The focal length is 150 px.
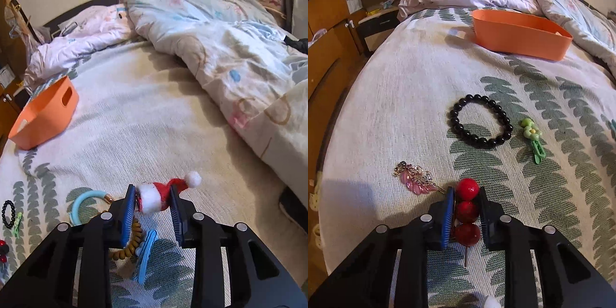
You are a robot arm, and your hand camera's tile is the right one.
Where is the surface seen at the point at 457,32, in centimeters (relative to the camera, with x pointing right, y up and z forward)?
(-1.0, 26.3, 23.8)

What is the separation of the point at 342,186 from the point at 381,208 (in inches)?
2.49

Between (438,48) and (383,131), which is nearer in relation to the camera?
(383,131)

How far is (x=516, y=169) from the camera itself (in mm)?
132

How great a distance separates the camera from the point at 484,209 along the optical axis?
8.6 centimetres

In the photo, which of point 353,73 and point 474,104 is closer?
point 474,104

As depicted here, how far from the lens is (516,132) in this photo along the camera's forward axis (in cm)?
15.0

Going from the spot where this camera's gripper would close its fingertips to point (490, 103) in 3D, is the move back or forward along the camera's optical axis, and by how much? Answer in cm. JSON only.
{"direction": "forward", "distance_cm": 2.9}

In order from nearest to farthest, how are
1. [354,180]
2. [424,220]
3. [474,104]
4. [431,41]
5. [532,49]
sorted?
[424,220] → [354,180] → [474,104] → [532,49] → [431,41]

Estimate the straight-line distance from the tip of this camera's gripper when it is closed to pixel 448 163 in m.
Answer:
0.03

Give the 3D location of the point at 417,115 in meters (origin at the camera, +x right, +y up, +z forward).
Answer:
(-0.048, 0.041, 0.148)

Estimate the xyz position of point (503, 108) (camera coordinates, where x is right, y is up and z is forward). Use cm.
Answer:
(4.9, 5.3, 16.3)

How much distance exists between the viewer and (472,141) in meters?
0.14

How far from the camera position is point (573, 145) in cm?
14.3

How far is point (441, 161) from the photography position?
13.1 centimetres

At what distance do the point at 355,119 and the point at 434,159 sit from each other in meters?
0.13

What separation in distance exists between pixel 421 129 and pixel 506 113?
92mm

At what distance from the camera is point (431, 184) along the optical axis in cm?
12.2

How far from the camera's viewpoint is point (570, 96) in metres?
0.17

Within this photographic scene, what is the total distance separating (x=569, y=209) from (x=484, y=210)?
0.333ft

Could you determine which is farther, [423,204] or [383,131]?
[383,131]

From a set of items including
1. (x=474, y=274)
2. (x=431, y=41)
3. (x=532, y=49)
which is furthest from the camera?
(x=431, y=41)

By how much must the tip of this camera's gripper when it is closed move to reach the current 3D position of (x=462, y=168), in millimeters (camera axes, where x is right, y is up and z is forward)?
(-1, 22, 0)

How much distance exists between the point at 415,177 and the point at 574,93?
25.3cm

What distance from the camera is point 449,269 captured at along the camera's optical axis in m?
0.09

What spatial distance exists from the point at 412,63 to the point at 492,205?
0.23 meters

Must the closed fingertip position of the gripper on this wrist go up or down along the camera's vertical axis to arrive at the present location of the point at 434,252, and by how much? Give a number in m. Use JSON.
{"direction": "down", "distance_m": 0.046}
